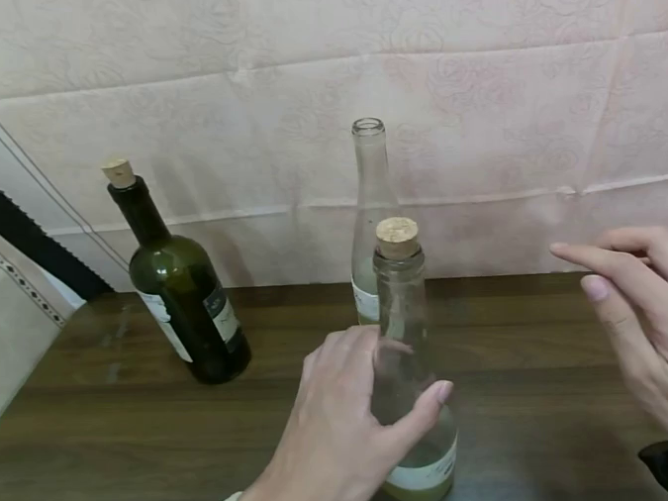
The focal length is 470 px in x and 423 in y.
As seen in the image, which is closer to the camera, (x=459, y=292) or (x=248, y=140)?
(x=248, y=140)

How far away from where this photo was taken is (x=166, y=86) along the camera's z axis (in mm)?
452

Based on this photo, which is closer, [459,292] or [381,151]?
[381,151]

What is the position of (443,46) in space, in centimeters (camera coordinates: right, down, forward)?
(9.8, -20.3, 40.6)

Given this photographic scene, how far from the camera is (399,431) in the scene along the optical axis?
0.30 m

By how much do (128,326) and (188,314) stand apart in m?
0.23

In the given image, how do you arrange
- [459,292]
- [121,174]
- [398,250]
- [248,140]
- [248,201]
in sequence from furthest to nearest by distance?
[459,292], [248,201], [248,140], [121,174], [398,250]

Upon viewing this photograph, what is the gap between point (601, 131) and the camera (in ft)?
1.52

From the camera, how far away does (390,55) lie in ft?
1.40

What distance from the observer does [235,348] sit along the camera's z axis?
22.39 inches

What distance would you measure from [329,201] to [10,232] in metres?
0.39

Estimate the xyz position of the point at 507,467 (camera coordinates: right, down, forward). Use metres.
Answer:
(0.169, 0.234, 0.450)

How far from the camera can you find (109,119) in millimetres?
479

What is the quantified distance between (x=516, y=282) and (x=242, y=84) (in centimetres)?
45.0

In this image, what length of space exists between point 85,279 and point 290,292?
29.3cm

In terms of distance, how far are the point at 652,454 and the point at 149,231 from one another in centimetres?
45.4

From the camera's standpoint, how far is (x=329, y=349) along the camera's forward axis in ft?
1.18

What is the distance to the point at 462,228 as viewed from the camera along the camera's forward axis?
0.58 m

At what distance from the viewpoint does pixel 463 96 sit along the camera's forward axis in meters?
0.44

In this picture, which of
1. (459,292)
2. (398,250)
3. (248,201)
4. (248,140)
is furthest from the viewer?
(459,292)

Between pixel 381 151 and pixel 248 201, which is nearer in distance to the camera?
pixel 381 151

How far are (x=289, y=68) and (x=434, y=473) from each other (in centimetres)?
41.2

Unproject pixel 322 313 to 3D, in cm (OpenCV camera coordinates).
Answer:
(-1.5, 9.7, 65.8)
